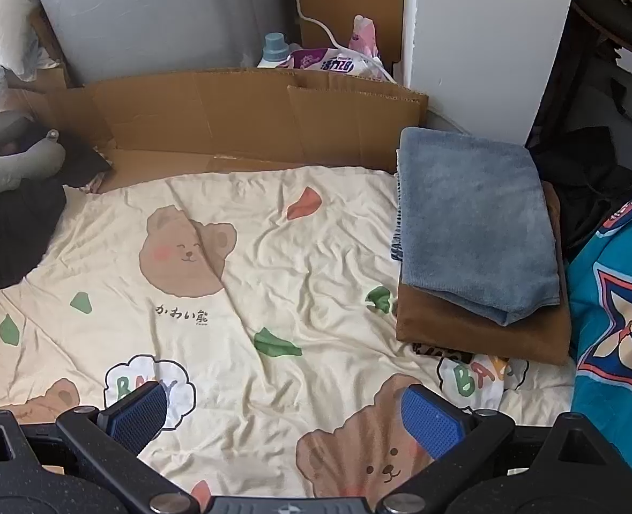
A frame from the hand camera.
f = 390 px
Operator: Need depth of point column 401, row 306 from the camera. (Unit: cm)
Robot: Approx. 58.2 cm
Operator: Which of point column 261, row 96 and point column 243, row 381 is at the greater distance from the camera?
Robot: Point column 261, row 96
Operator: From where this photo was taken, how far away is point column 57, row 195 (cm)?
Robot: Approx. 74.2 cm
Operator: In this picture, how far from the camera is point column 227, row 94 (cm)?
Robot: Approx. 73.5 cm
Operator: Does the gap between the lens and point column 251, row 180 exceed 46 cm?
Robot: Yes
